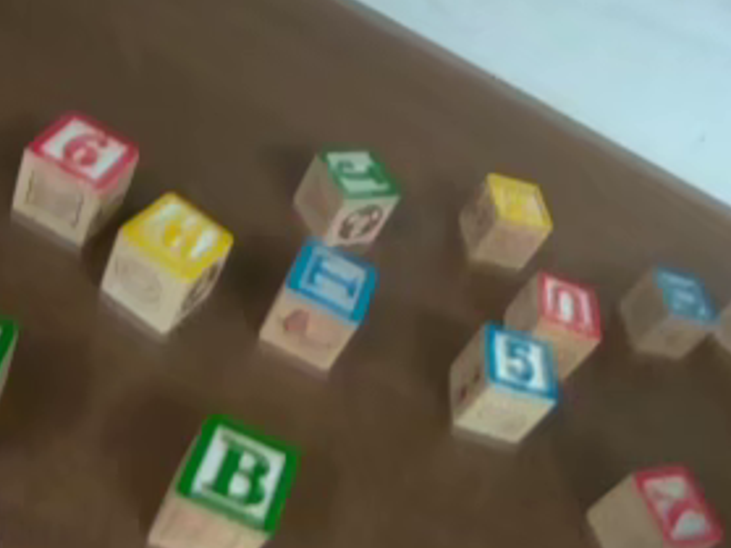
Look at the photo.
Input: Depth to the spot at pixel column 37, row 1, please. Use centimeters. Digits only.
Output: 40.6
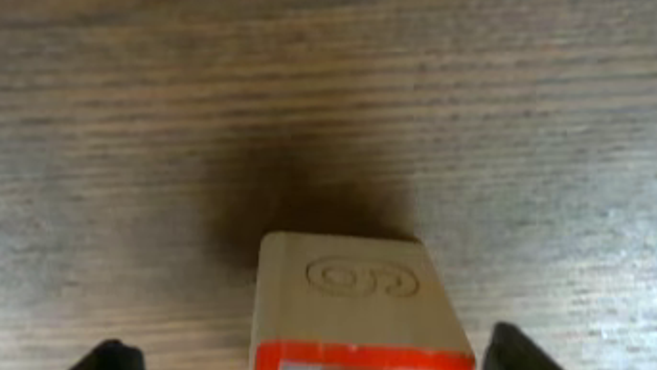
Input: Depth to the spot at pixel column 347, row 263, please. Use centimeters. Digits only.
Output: 10.3
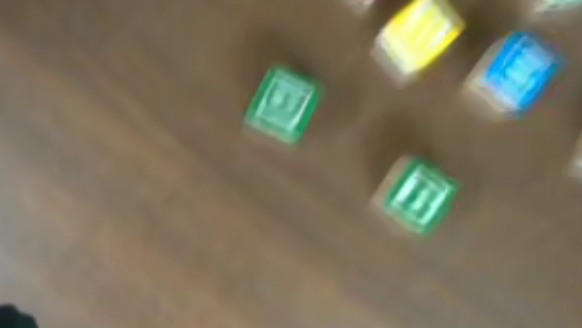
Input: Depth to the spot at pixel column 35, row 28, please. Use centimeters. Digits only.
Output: 33.3
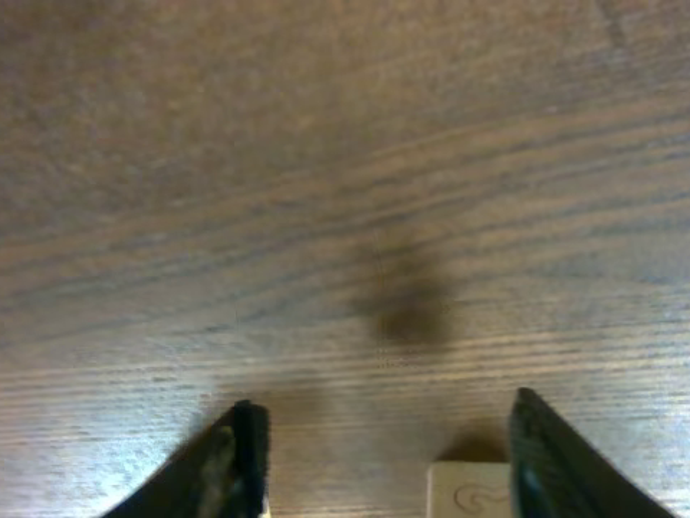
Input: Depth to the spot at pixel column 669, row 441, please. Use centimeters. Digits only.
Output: 10.8
